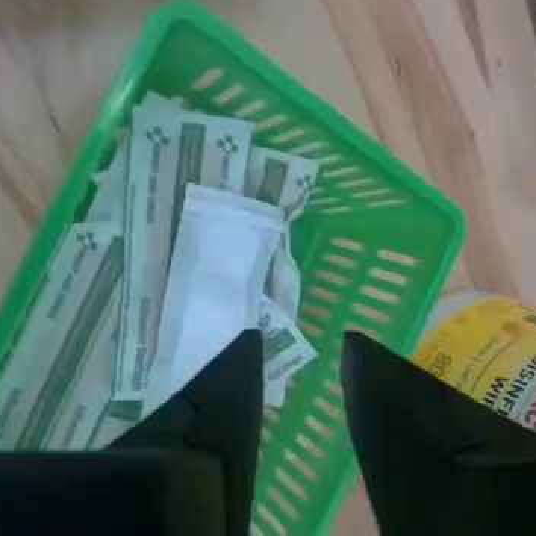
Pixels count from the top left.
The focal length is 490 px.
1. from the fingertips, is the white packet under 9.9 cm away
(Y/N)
Y
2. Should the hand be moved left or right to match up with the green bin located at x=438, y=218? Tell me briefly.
Hmm, right.
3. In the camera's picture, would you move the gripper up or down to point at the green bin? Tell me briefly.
Up, in the image.
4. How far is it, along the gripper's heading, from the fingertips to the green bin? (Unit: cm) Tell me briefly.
Looks like 5 cm.
